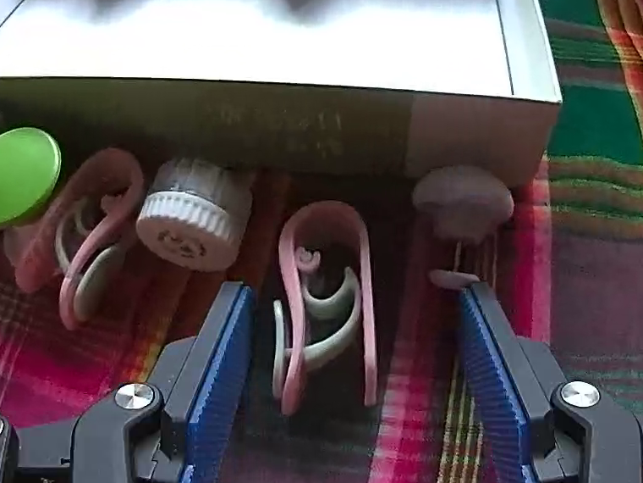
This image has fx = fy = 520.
Looking at the image, the shallow white box at pixel column 413, row 60 is positioned relative to the green disc in this vertical direction: up.
Moving the green disc over to the shallow white box at pixel column 413, row 60 requires a horizontal shift in the frame to the right.
Compared with the white ridged wheel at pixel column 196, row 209, the shallow white box at pixel column 413, row 60 is, in distance from the camera, farther.
the green disc is the destination; in depth from the camera, the shallow white box at pixel column 413, row 60 goes closer
The green disc, as compared with the white ridged wheel, is found further to the left in the image.
